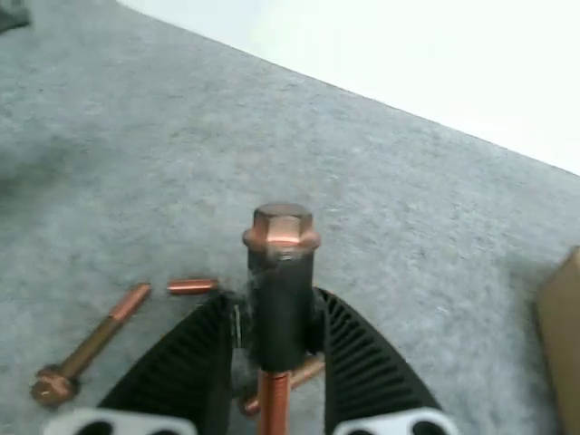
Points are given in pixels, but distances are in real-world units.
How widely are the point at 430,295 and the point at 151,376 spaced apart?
0.20 meters

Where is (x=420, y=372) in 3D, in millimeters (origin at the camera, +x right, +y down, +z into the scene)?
(63, 81, 214)

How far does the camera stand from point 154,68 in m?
0.46

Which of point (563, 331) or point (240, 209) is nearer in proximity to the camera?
point (563, 331)

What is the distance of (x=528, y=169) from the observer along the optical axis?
0.39 meters

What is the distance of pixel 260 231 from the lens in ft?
0.37

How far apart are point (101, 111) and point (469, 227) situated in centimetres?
33.3

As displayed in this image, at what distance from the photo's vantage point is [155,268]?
0.25 m

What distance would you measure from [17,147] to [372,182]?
28.4 centimetres

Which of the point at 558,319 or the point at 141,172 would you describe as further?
the point at 141,172

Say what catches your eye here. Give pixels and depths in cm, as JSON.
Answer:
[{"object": "black sleeve", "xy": [282, 308], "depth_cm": 11.3}]

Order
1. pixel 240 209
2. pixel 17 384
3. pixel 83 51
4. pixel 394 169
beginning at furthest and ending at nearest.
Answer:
pixel 83 51 → pixel 394 169 → pixel 240 209 → pixel 17 384

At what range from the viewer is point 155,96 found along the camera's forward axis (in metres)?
0.41

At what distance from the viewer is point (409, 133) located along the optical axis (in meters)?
0.42

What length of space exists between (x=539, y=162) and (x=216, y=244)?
13.03 inches

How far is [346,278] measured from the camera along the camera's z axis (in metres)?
0.26

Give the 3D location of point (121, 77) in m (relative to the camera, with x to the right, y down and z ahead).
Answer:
(-0.186, -0.147, 0.428)

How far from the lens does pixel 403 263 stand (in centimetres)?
27.3
